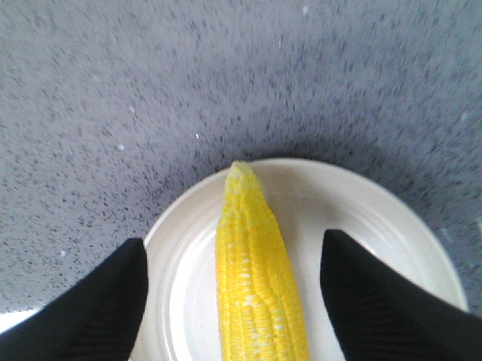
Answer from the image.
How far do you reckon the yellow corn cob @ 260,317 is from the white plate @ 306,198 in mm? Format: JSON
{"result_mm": 77}
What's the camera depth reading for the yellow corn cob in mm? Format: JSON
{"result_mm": 191}
